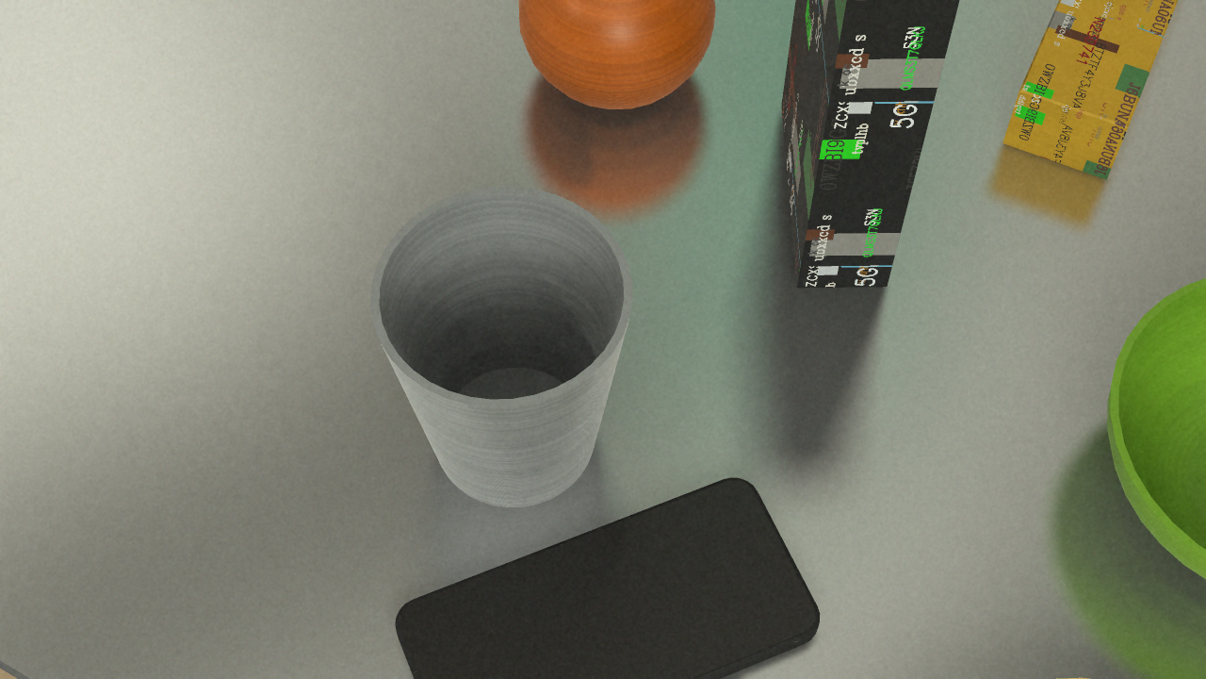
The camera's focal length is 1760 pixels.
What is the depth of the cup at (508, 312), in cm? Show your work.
True size ~ 11.6 cm
Edge pixels: (451, 196), (585, 467)
Size in pixels = sqrt((585 - 451)**2 + (467 - 196)**2) = 302 px
Distance from the camera = focal length * true size / size in pixels = 1760 * 11.6 / 302 = 67.6 cm
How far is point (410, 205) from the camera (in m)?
0.745
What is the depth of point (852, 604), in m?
0.651
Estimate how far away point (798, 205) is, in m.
0.713
